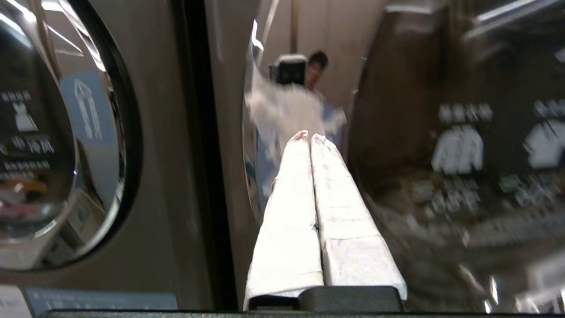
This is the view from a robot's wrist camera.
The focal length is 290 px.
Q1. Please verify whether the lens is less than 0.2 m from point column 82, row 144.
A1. No

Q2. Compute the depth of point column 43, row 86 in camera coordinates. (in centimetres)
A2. Roughly 40.9 cm.

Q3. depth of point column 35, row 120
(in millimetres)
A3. Close to 433 mm.

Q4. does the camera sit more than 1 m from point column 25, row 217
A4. No

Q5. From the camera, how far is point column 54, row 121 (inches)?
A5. Depth: 16.8 in.

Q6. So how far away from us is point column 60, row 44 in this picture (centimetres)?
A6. 38.3 cm.

